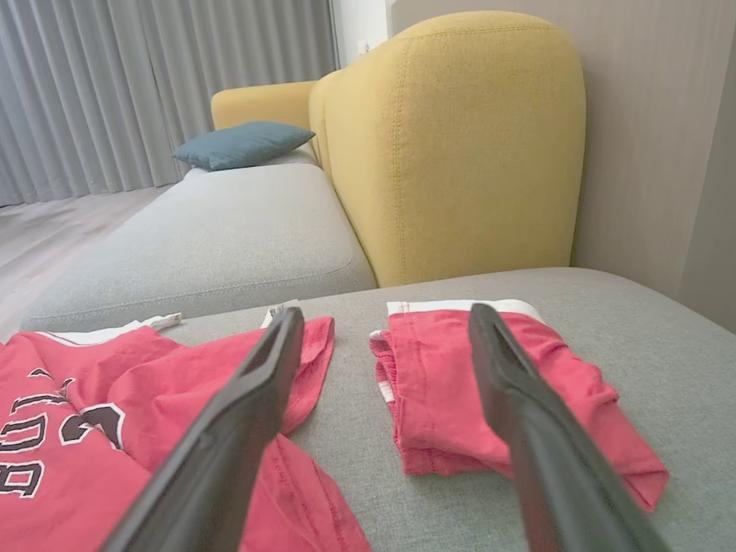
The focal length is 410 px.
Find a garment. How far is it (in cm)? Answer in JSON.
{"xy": [448, 442], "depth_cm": 20.8}
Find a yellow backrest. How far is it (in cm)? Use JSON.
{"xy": [455, 114], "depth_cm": 52.2}
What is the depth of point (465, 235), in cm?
58.7
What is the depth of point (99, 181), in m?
3.35
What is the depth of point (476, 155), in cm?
54.3
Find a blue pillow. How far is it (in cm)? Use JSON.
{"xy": [241, 146], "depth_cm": 160.2}
